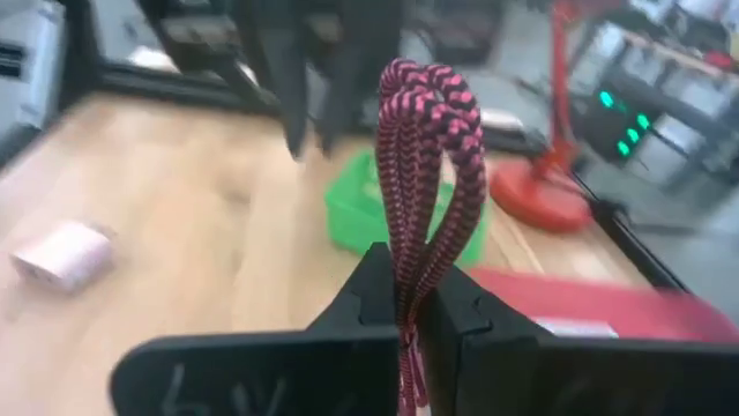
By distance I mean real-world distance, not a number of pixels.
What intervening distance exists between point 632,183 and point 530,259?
327.5 centimetres

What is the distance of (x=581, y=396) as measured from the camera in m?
0.037

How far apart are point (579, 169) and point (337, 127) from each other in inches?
22.56

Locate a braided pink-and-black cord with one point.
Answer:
(426,173)

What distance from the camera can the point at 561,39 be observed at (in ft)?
1.720

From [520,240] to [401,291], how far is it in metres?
0.418

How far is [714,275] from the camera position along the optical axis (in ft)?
7.534

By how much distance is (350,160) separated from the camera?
522 mm

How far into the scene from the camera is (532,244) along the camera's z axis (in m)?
0.464

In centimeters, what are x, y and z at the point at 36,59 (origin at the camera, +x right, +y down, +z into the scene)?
(-38.4, -17.1, 43.0)

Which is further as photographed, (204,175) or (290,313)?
(204,175)

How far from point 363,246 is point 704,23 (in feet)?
13.441

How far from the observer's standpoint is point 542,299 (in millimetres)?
321

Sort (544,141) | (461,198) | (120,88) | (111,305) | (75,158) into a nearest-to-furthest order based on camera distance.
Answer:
1. (461,198)
2. (111,305)
3. (75,158)
4. (120,88)
5. (544,141)

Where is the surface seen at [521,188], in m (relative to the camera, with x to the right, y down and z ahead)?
(0.210, -0.026, 0.514)

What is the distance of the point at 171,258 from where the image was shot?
320mm

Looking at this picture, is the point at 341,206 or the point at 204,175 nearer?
the point at 341,206

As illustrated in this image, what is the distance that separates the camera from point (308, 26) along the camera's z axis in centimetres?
19.2
